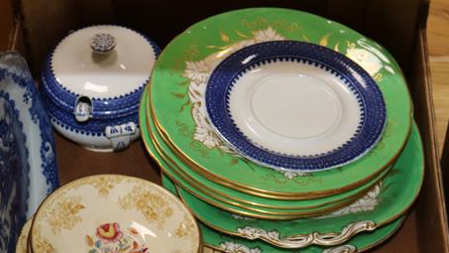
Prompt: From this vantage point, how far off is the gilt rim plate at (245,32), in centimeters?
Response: 148.5

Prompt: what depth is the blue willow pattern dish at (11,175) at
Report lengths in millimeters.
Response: 1437

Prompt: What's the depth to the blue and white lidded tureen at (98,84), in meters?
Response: 1.490

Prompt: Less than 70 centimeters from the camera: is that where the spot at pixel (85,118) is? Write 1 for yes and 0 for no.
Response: 0

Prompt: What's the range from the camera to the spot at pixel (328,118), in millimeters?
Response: 1434

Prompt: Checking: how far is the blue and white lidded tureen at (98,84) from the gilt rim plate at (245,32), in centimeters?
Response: 15.3

